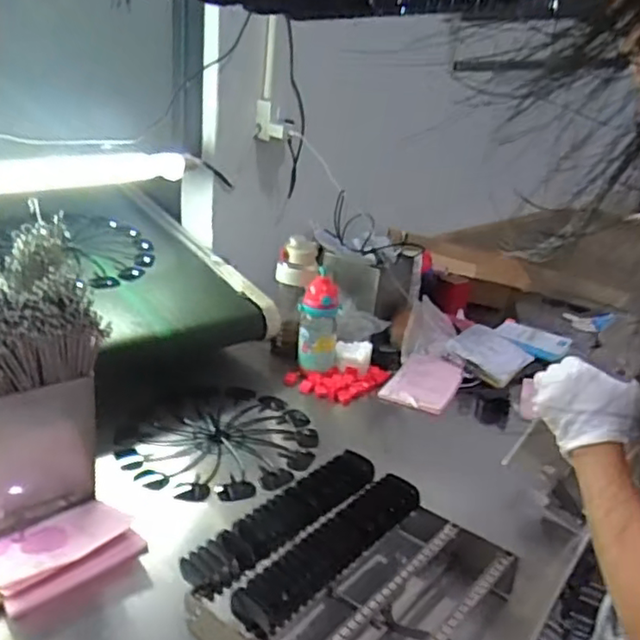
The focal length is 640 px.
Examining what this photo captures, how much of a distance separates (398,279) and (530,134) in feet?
1.330

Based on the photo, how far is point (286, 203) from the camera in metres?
1.547

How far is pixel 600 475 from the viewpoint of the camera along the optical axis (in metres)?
0.641

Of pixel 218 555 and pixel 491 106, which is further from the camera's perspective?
pixel 491 106

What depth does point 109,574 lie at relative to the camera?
0.792 m

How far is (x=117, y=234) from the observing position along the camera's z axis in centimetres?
140.7

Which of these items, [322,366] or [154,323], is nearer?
[154,323]

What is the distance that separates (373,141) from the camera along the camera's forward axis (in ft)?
3.933

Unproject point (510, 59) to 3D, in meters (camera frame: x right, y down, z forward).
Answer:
(0.301, -0.412, 1.011)

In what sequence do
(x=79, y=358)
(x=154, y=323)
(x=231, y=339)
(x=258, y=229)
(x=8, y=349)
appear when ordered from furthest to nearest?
(x=258, y=229) → (x=231, y=339) → (x=154, y=323) → (x=79, y=358) → (x=8, y=349)

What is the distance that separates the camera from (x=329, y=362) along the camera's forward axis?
1.298 meters

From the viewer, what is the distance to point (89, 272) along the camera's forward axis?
4.129 feet

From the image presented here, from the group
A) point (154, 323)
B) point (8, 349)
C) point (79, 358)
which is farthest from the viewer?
point (154, 323)

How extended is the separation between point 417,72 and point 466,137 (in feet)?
1.150

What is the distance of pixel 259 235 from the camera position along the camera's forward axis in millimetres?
1559

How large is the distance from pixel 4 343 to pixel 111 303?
0.464 meters

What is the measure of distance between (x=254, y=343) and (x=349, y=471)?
533mm

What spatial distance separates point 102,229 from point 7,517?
0.734 m

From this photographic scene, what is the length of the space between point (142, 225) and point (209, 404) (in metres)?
0.513

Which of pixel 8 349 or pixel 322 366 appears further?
pixel 322 366

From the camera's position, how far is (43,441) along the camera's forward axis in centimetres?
86.0

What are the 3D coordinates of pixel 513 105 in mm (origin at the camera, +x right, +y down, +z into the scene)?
(358, -396, 1179)

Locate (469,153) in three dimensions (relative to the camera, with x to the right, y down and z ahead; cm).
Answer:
(31.1, -34.6, 132.4)
